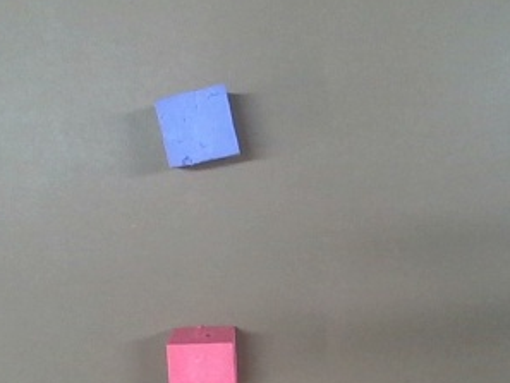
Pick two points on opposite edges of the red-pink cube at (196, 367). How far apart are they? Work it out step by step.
Real span ≈ 6.3 cm
Edge pixels: (167, 367), (237, 367)
Span in pixels = 237 - 167 = 70 px
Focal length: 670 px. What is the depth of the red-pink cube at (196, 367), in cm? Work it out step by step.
Distance from the camera = focal length × real span / span in pixels = 670 × 6.3 / 70 = 60.3 cm
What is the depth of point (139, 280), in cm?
64.6
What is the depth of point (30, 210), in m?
0.637
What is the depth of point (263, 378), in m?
0.658
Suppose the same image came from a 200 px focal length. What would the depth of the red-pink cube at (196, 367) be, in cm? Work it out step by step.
Distance from the camera = focal length × real span / span in pixels = 200 × 6.3 / 70 = 18.0 cm
